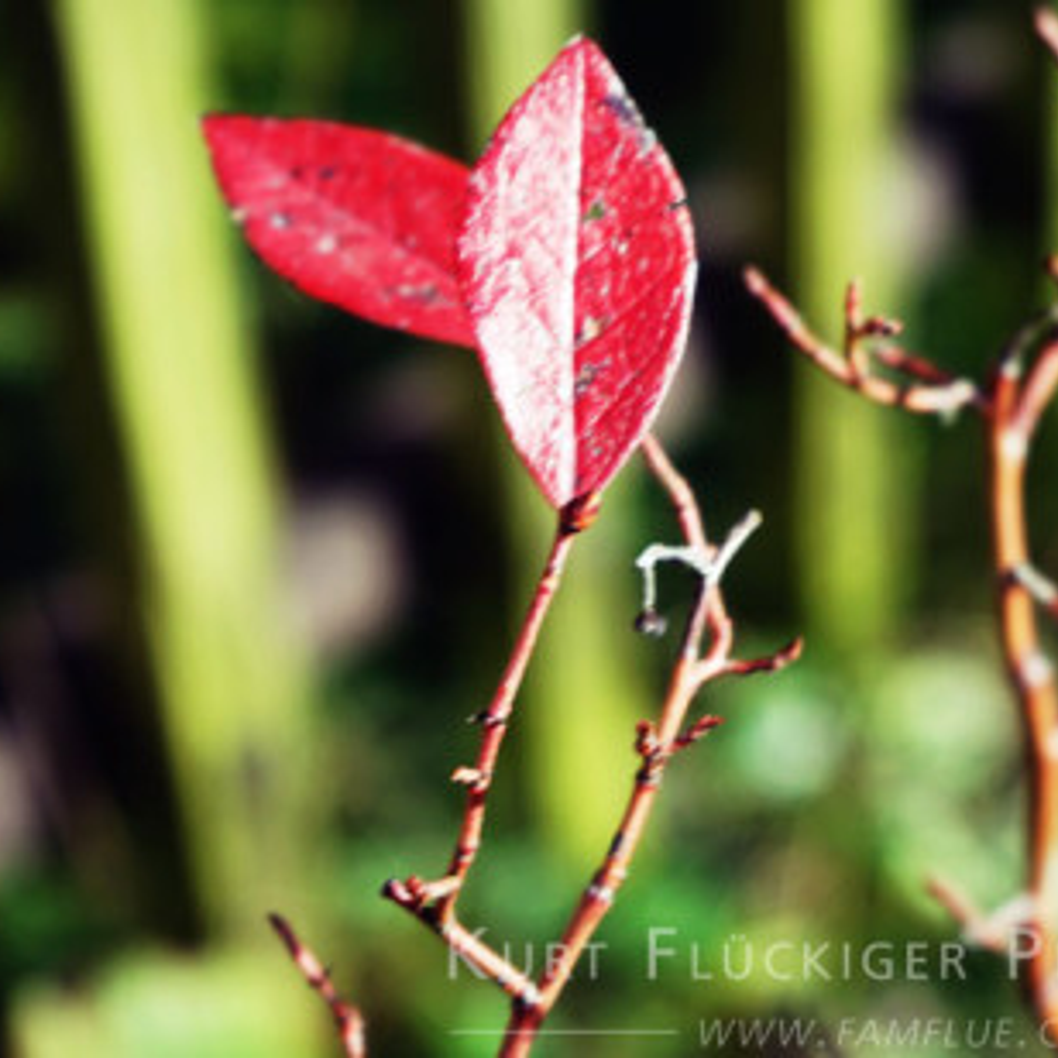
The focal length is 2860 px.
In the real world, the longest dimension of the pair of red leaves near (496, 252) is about 0.047 m.
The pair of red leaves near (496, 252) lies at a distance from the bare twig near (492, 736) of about 0.043 m.
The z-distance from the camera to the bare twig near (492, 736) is 0.243 m.
